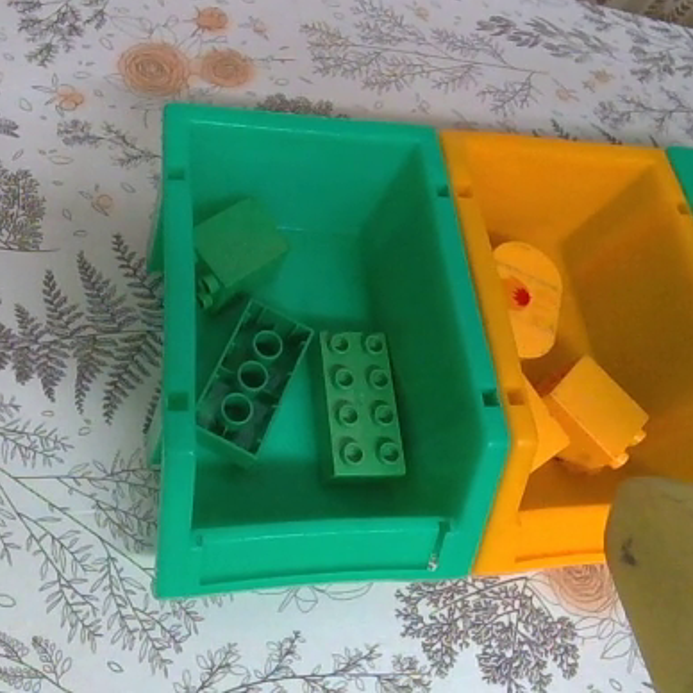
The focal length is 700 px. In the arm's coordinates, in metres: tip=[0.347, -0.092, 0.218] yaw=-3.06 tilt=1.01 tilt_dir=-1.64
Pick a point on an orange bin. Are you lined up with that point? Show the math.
Orange bin: at (561, 168)
Where the gripper would land if it went straight down: (133, 622)
Offset right in the picture ≈ 0.180 m
Offset up in the picture ≈ 0.187 m
Picture right, in the arm's axes = (cos(yaw), sin(yaw)) = (cos(-3.06), sin(-3.06)) = (-0.997, -0.082)
Picture up, in the arm's axes = (-sin(yaw), cos(yaw)) = (0.082, -0.997)
Move = offset right × picture right + offset up × picture up = 0.180 × (-0.997, -0.082) + 0.187 × (0.082, -0.997) = (-0.164, -0.201) m
Goal = tip + move = (0.347, -0.092) + (-0.164, -0.201) = (0.183, -0.293) m
Distance to move = √((-0.164)² + (-0.201)²) = 0.259 m
Lined up (within 0.02 m)? 0.259 ≥ 0.02, so no
